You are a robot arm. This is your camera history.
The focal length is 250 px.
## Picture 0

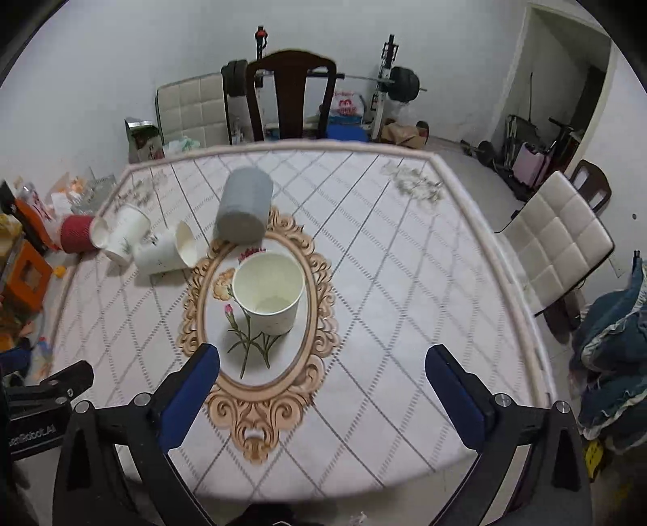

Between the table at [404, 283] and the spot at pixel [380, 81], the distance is 196cm.
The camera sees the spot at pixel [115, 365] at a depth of 25cm.
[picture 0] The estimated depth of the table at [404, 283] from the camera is 36cm.
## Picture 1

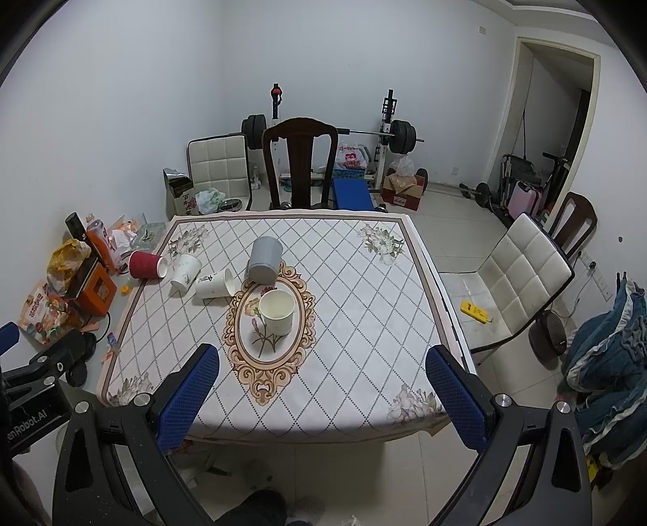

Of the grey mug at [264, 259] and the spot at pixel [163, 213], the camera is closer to the grey mug at [264, 259].
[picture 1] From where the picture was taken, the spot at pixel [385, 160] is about 222cm away.
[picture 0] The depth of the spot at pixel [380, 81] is 150cm.
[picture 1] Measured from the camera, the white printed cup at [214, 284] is 57cm away.
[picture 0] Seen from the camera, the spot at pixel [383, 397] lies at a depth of 27cm.
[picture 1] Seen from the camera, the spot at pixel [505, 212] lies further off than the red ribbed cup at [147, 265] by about 174cm.
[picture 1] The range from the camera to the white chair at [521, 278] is 84cm.
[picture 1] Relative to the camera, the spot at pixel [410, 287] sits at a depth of 66cm.
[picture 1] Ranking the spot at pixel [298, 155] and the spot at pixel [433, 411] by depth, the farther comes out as the spot at pixel [298, 155].
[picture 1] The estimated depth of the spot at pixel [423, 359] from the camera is 51cm.
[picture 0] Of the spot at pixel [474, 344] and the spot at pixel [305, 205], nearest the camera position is the spot at pixel [474, 344].
